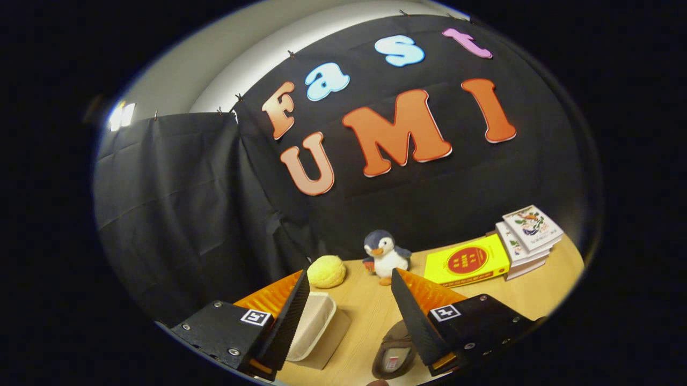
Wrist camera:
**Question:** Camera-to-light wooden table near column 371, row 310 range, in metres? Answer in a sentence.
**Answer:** That's 0.444 m.

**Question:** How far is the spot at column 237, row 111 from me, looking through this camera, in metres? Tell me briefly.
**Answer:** Estimated at 1.030 m.

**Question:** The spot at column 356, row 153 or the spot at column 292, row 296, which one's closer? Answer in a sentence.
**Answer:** Pretty sure it's the spot at column 292, row 296.

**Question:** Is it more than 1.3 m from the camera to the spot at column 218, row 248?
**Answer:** no

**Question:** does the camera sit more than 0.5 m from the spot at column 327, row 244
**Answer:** yes

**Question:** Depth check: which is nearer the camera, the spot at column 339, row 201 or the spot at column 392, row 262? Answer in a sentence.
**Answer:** It looks like the spot at column 392, row 262 is nearer.

